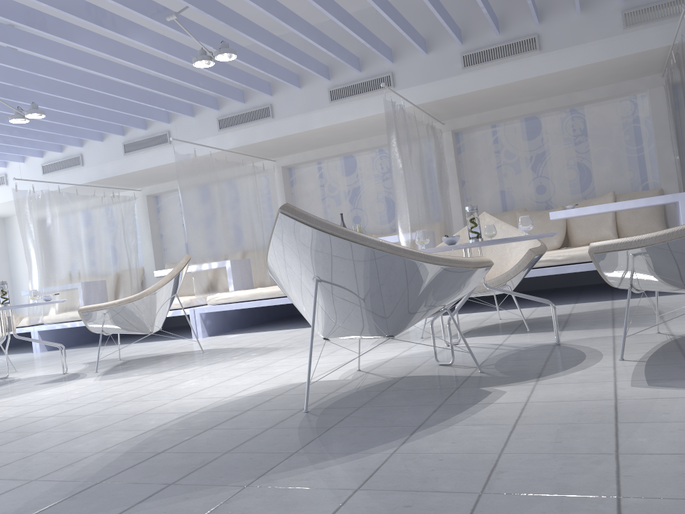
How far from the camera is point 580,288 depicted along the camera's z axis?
615 cm

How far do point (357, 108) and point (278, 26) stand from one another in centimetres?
120

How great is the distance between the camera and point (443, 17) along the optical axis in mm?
5249

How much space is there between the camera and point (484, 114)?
6842 mm

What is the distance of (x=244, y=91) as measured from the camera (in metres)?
6.89

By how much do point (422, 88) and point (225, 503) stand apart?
5.29 m

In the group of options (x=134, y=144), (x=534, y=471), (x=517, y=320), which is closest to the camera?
(x=534, y=471)

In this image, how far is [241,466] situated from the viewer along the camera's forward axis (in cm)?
166

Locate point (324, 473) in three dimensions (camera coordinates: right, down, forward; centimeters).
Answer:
(-4, 53, 152)

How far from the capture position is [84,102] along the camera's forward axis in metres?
6.11

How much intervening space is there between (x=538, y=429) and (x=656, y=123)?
18.1ft

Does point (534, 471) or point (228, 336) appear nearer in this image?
point (534, 471)

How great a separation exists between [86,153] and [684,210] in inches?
263

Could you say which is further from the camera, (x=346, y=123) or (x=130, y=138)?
(x=130, y=138)

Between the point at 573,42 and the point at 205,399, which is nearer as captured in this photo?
the point at 205,399

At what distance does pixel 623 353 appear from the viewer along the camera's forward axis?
242 centimetres

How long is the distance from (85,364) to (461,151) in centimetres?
459

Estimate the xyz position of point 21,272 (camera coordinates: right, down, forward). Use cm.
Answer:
(-509, 25, 978)

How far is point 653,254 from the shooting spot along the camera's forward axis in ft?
7.39

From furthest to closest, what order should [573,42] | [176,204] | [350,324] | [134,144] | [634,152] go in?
[176,204]
[134,144]
[634,152]
[573,42]
[350,324]

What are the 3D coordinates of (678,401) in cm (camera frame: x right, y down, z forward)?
(94, 41, 175)

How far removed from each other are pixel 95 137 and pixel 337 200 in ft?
10.1

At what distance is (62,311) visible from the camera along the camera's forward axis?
7.24 metres
